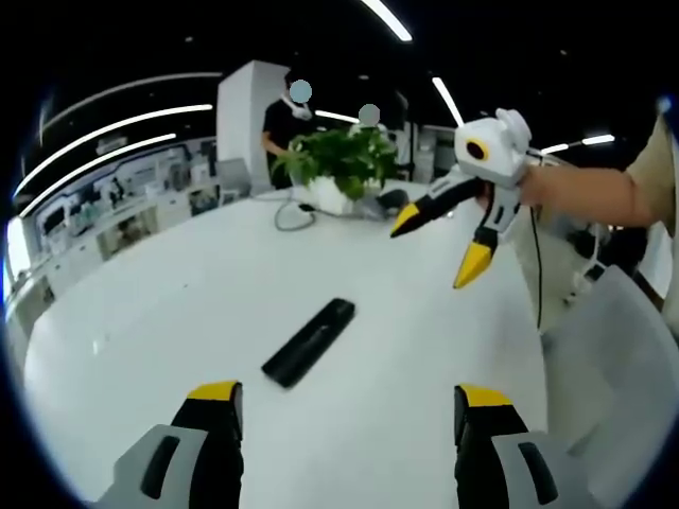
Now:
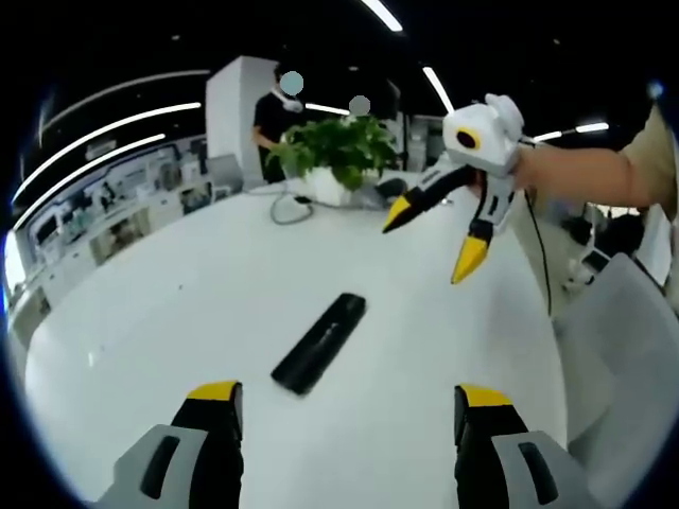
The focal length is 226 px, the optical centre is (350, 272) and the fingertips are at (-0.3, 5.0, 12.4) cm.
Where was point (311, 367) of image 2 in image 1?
[300, 363]
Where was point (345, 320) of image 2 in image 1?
[335, 323]
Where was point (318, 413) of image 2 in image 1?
[314, 412]
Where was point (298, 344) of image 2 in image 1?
[289, 342]
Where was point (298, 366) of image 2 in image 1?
[288, 362]
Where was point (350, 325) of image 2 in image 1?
[339, 327]
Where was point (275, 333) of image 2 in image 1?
[270, 332]
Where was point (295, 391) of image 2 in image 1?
[282, 384]
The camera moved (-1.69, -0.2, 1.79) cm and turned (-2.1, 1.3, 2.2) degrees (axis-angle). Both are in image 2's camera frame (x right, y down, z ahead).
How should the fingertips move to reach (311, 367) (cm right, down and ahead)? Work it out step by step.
Same point in image 1: (300, 363)
Lens distortion: too large to triangulate
Depth ≈ 20.4 cm
Right of the camera ≈ -3.8 cm
Down from the camera ≈ 9.3 cm
From the fingertips = (right, down, depth) − fingertips = (-3.8, 9.3, 20.4) − (-0.3, 5.0, 12.4) = (-3.5, 4.3, 8.0) cm
Between the fingers? no
